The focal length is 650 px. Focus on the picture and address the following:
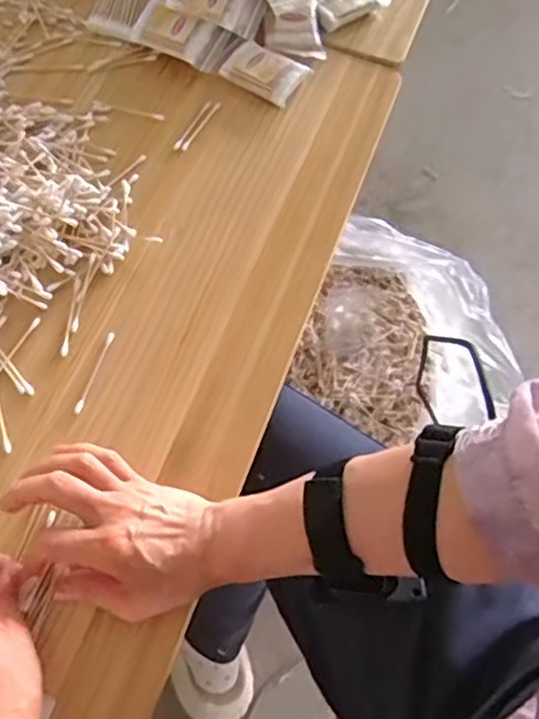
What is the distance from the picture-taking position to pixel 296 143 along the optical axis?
66.6cm

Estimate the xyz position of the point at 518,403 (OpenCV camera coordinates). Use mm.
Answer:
(127, 22, 351)

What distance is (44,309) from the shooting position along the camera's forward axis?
0.540m

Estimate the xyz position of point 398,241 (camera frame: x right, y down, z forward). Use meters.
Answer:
(0.206, -0.194, 1.073)

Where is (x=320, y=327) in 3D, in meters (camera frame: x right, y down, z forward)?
(0.080, -0.054, 1.076)

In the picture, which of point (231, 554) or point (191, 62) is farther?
point (191, 62)

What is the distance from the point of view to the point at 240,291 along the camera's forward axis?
1.871 ft

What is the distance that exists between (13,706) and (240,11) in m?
0.662

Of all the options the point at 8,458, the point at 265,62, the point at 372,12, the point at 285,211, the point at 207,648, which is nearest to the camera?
the point at 8,458

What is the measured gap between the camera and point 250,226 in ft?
2.001

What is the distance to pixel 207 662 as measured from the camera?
0.881 metres

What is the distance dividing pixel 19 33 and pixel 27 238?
289 mm

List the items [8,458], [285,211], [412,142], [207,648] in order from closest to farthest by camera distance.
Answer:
[8,458]
[285,211]
[207,648]
[412,142]

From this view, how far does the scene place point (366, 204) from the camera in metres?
1.350

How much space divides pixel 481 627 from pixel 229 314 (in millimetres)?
296

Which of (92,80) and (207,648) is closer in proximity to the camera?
(92,80)

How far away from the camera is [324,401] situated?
1012mm

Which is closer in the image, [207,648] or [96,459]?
[96,459]

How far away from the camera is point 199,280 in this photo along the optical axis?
572 millimetres

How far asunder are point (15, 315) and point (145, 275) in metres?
0.117

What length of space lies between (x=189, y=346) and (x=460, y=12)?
4.990ft

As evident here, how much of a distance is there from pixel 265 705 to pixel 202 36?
2.965 feet

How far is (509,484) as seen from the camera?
0.335 meters
